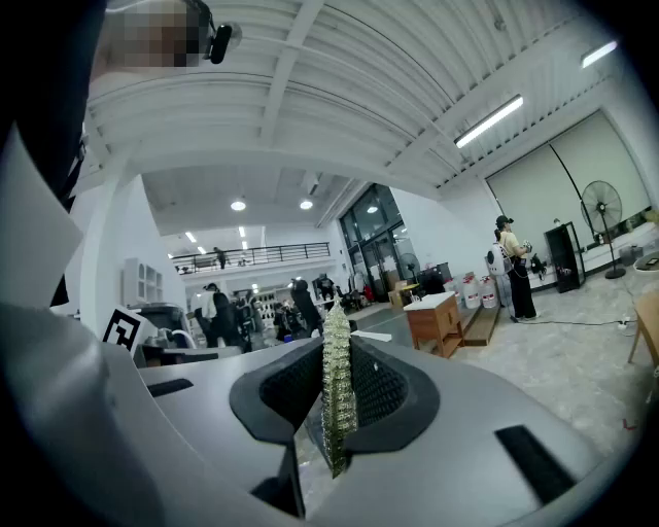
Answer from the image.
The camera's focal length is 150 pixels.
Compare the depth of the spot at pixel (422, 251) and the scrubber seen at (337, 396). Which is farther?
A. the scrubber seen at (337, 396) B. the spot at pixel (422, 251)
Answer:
B. the spot at pixel (422, 251)
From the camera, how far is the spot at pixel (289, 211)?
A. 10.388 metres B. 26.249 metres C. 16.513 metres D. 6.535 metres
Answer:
D. 6.535 metres
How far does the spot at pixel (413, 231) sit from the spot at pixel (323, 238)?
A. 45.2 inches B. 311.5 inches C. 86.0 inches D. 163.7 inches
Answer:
D. 163.7 inches
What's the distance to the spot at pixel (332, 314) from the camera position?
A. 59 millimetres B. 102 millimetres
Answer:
B. 102 millimetres
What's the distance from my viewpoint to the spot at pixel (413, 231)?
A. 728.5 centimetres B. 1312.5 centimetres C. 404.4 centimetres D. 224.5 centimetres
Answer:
C. 404.4 centimetres
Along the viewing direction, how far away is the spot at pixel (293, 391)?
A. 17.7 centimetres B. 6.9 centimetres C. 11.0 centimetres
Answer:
B. 6.9 centimetres
